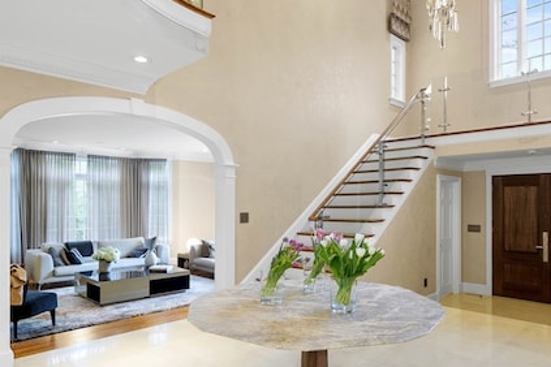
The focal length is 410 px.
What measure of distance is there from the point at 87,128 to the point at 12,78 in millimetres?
3661

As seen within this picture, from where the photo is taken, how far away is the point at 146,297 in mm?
6663

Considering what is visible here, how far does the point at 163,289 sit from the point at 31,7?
4.91 m

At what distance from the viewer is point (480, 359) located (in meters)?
3.72

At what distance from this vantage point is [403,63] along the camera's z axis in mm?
8664

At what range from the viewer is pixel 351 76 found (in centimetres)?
732

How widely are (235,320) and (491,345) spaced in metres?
3.15

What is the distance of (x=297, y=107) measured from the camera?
20.8 ft

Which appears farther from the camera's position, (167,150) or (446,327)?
(167,150)

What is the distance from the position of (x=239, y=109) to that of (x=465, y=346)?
395 cm

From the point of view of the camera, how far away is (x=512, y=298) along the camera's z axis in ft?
21.0

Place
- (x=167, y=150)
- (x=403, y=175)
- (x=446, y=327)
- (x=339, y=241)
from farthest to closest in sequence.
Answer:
(x=167, y=150), (x=403, y=175), (x=446, y=327), (x=339, y=241)

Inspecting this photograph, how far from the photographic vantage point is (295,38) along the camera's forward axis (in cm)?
636

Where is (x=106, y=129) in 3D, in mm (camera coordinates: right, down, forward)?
(-2980, -954, 7483)

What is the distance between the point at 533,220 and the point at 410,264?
2.33m

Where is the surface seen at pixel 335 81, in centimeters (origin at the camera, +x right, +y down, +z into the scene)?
(105, -176, 701)

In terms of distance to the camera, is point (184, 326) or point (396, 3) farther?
point (396, 3)

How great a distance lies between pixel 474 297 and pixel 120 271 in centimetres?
670

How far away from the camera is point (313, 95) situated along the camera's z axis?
6.60 m

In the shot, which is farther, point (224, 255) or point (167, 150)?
point (167, 150)

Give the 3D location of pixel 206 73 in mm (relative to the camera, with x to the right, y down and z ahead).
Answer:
(-856, -1388, 5258)

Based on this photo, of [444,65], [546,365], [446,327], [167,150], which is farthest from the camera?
[167,150]

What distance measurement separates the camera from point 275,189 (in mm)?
5926
